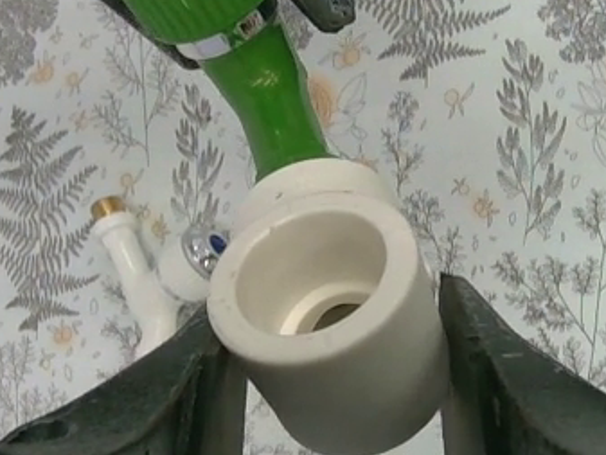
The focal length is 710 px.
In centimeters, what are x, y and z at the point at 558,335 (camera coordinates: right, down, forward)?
(12.8, 5.4, 34.5)

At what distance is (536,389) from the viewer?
93 mm

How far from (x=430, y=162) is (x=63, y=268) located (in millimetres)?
252

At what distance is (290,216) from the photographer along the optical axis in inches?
4.65

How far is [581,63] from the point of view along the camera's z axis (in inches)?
14.00

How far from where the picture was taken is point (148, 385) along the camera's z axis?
99 millimetres

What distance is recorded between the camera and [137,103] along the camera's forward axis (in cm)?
46.8

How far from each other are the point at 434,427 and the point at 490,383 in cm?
28.0

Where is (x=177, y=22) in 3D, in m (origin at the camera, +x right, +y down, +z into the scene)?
(-0.029, -0.048, 0.166)

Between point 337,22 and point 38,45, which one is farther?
point 38,45

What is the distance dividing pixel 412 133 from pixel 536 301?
0.113 m

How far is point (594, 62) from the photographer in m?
0.353

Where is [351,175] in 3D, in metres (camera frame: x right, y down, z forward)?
(0.010, -0.010, 0.141)

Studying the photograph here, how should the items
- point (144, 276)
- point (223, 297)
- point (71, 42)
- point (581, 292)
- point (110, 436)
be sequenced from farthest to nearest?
point (71, 42) → point (144, 276) → point (581, 292) → point (223, 297) → point (110, 436)

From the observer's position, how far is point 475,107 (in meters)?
0.376

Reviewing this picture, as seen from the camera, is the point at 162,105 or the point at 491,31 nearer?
the point at 491,31

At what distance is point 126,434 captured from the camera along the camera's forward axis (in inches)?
3.20

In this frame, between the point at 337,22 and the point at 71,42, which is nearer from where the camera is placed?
the point at 337,22

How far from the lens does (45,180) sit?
0.491m

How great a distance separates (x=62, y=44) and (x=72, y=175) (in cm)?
9.6

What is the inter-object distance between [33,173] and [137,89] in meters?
0.097

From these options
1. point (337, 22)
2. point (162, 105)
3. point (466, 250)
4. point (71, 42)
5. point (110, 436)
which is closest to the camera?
point (110, 436)

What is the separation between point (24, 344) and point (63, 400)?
1.393ft
